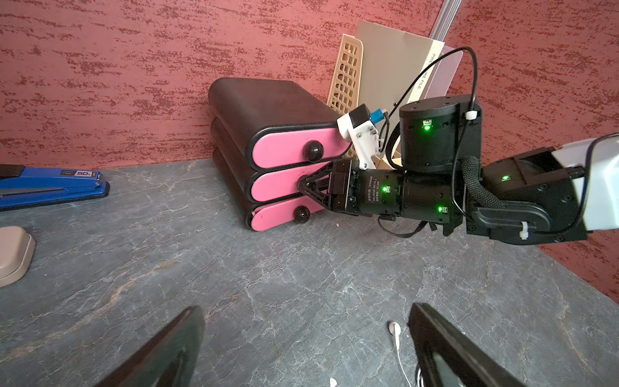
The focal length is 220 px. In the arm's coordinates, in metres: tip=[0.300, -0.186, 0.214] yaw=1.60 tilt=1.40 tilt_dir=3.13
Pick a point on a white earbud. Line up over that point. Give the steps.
White earbud: at (395, 327)
Going straight down, the gripper lands: below the picture
Error right in the picture ≈ 0.166 m
Error up in the picture ≈ 0.091 m
Picture right, in the arm's axes = (cos(yaw), sin(yaw)) = (cos(1.60), sin(1.60)) = (-0.029, 1.000)
Picture up, in the arm's axes = (-sin(yaw), cos(yaw)) = (-1.000, -0.029)
Move = error right × picture right + error up × picture up = 0.166 × (-0.029, 1.000) + 0.091 × (-1.000, -0.029) = (-0.096, 0.163) m
Target = tip + move = (0.300, -0.186) + (-0.096, 0.163) = (0.204, -0.023) m
Length of the move = √((-0.096)² + 0.163²) = 0.189 m
Lined up before moving (within 0.02 m)? 0.189 ≥ 0.02, so no
